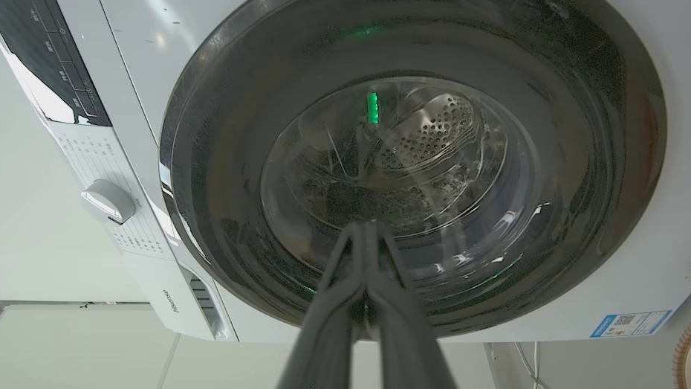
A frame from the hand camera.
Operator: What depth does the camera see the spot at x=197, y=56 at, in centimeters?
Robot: 31 cm
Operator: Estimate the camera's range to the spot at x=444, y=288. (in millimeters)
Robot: 496 mm
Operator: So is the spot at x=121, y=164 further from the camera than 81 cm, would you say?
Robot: no
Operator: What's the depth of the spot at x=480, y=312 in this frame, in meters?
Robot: 0.47 m
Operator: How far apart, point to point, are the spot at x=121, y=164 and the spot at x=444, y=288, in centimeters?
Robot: 43 cm
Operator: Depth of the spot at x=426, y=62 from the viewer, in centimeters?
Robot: 29 cm
